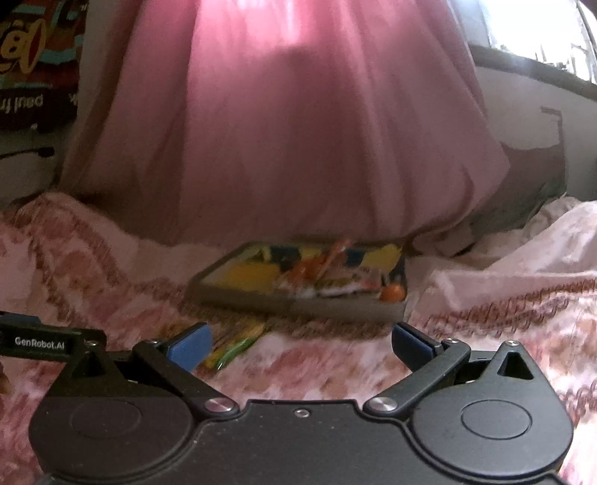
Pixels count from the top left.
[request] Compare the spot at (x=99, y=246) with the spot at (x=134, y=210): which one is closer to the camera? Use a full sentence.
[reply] Of the spot at (x=99, y=246) and the spot at (x=134, y=210), the shallower in depth is the spot at (x=99, y=246).
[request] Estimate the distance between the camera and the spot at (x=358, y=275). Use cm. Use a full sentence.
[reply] The spot at (x=358, y=275) appears at a camera distance of 44.1 cm.
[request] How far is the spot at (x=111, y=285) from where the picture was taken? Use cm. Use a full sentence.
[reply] The depth of the spot at (x=111, y=285) is 49.2 cm.
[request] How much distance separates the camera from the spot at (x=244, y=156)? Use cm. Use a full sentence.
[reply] From the lens, the spot at (x=244, y=156) is about 72.1 cm away.
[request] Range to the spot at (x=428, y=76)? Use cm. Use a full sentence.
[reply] The estimated depth of the spot at (x=428, y=76) from the camera is 48.0 cm.
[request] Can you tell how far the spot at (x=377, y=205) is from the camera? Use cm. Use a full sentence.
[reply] The estimated depth of the spot at (x=377, y=205) from the camera is 58.8 cm.
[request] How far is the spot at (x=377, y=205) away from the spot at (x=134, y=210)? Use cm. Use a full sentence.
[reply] The Euclidean distance from the spot at (x=377, y=205) to the spot at (x=134, y=210) measures 83.0 cm.
